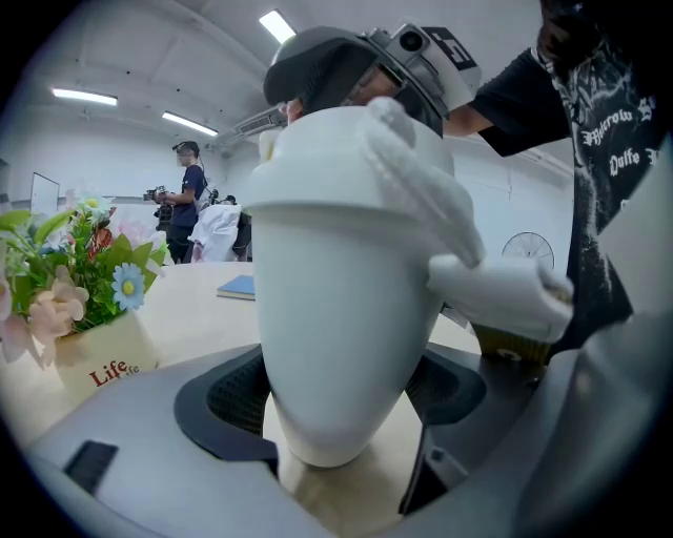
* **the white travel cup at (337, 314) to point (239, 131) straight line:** 458.4 centimetres
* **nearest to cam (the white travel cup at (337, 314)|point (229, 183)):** the white travel cup at (337, 314)
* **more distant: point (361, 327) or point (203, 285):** point (203, 285)
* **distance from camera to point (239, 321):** 25.2 centimetres
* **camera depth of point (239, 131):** 259.8 centimetres
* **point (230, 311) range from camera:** 27.4 centimetres
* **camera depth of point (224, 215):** 85.0 centimetres
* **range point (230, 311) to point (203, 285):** 17.9 centimetres
